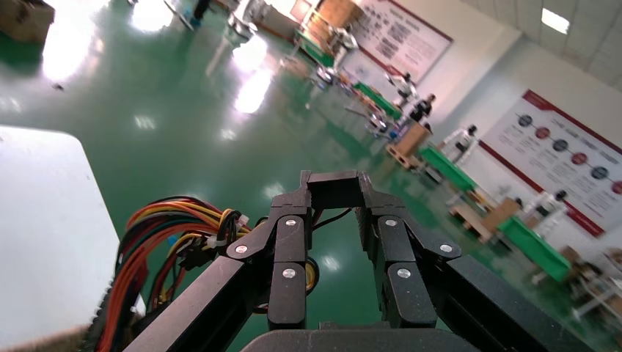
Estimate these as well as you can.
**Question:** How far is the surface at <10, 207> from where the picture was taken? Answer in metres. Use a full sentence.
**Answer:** The range from the camera to the surface at <10, 207> is 0.76 m.

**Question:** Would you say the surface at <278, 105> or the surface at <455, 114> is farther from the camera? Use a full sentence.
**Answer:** When the surface at <278, 105> and the surface at <455, 114> are compared by camera distance, the farther is the surface at <455, 114>.

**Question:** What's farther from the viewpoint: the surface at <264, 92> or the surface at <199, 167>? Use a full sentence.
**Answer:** Of the surface at <264, 92> and the surface at <199, 167>, the one sitting further away is the surface at <264, 92>.

